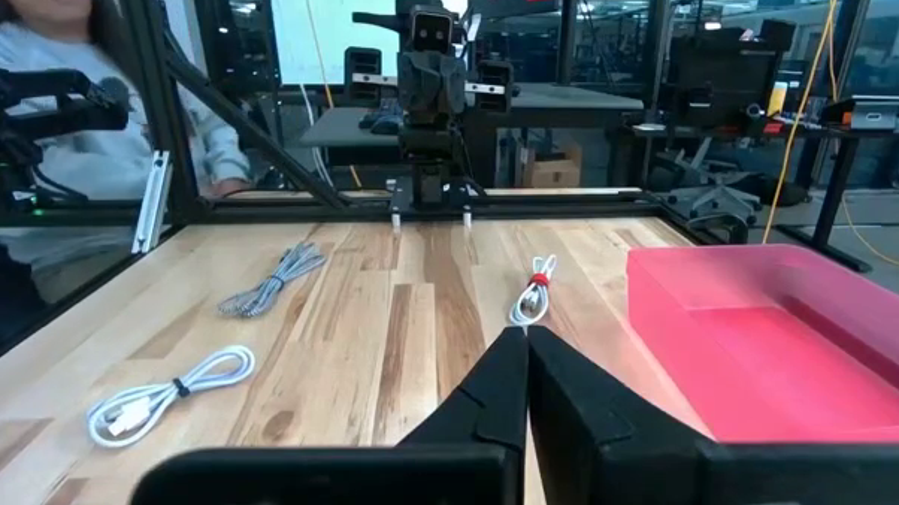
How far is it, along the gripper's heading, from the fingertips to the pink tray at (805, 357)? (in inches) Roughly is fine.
11 inches
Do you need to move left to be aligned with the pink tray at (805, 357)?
no
